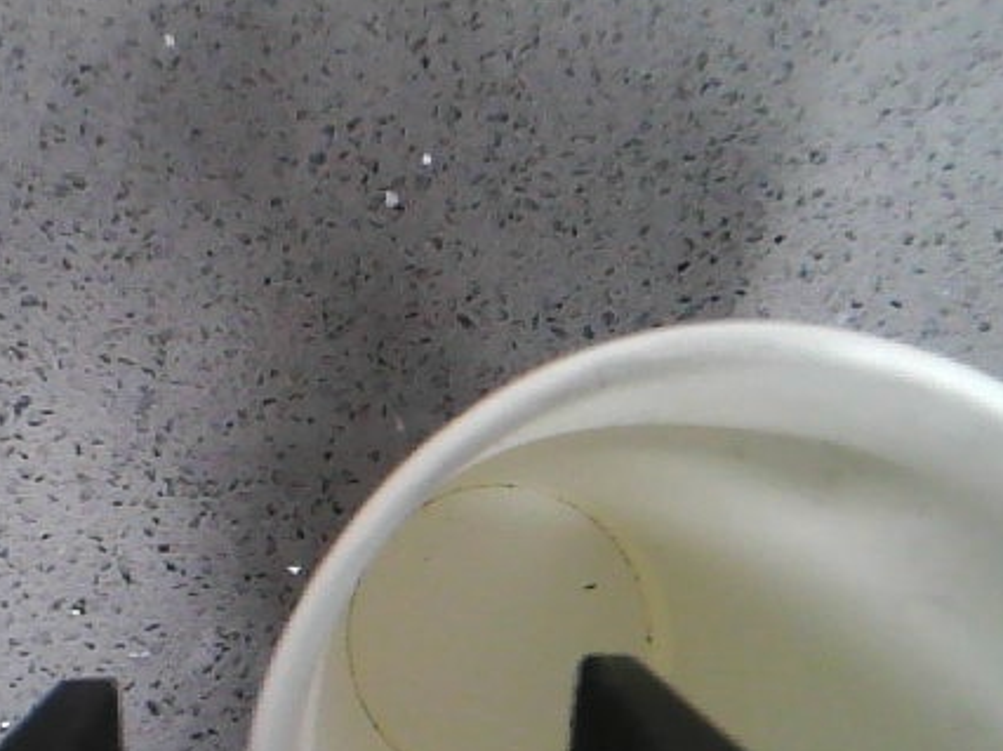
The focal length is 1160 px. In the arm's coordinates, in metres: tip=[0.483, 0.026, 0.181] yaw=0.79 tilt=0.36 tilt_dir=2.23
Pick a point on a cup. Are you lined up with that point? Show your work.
Cup: at (846, 537)
Going straight down, the gripper lands at: (341, 740)
Offset right in the image ≈ 0.064 m
Offset up in the image ≈ 0.020 m
Image right, in the arm's axes = (cos(yaw), sin(yaw)) = (cos(0.79), sin(0.79)) = (0.704, 0.710)
Image up, in the arm's axes = (-sin(yaw), cos(yaw)) = (-0.710, 0.704)
Move = offset right × image right + offset up × image up = 0.064 × (0.704, 0.710) + 0.020 × (-0.710, 0.704) = (0.031, 0.060) m
Target = tip + move = (0.483, 0.026) + (0.031, 0.060) = (0.514, 0.086) m
Distance to move = √(0.031² + 0.060²) = 0.068 m
Lined up (within 0.02 m)? 0.068 ≥ 0.02, so no
